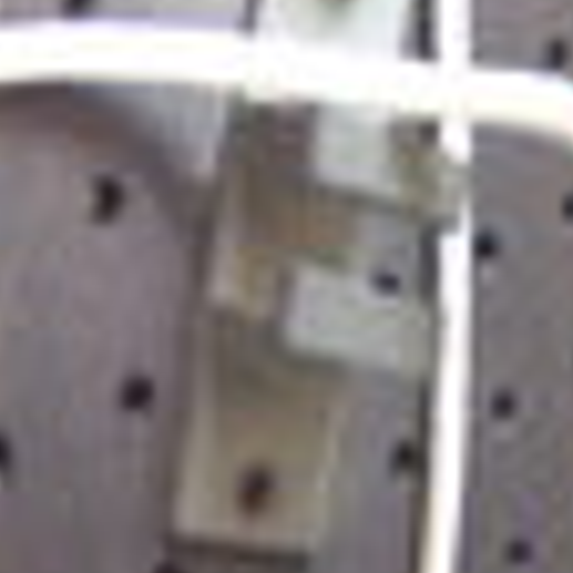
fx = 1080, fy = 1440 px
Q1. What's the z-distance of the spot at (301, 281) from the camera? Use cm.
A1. ~14.6 centimetres

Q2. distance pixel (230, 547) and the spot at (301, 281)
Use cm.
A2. ~4.4 centimetres

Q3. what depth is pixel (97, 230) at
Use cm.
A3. ~15.8 centimetres

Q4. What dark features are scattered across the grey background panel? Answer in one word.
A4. Holes

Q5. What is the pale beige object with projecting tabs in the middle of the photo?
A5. A bracket or holder

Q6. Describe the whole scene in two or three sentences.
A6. A blurry close-up shows a grey panel dotted with small dark spots. A pale beige piece with projecting tabs is set against it in the middle. A bright white strip crosses the top, and another bright line runs down the right side.

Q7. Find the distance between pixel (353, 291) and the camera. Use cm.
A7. ~15.0 centimetres

